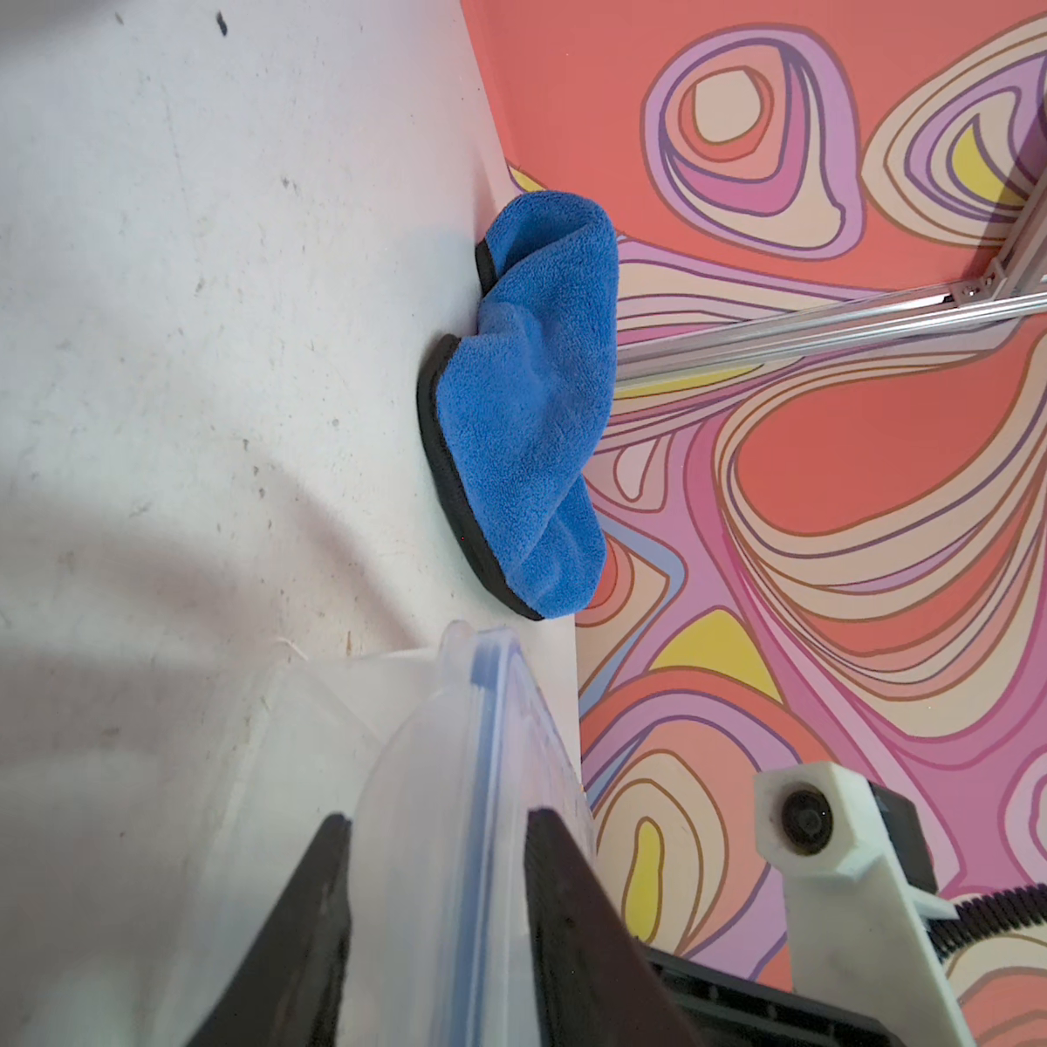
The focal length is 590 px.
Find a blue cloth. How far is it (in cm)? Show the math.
Pixel: (526, 383)
Edge pixels: (514, 593), (535, 192)
Size in pixels = √((535 - 514)² + (593 - 192)²) = 402 px
True size ≈ 22.2 cm
Depth = focal length · true size / size in pixels = 590 · 22.2 / 402 = 32.6 cm
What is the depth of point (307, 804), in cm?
13.0
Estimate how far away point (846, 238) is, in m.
0.574
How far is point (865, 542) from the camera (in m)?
0.565
